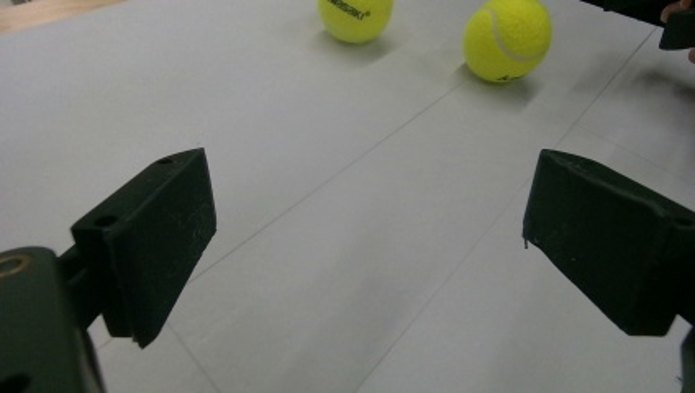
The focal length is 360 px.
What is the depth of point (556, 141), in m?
0.265
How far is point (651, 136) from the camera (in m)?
0.281
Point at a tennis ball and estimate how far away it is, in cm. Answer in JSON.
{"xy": [507, 33], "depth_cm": 26.1}
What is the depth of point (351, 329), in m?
0.162
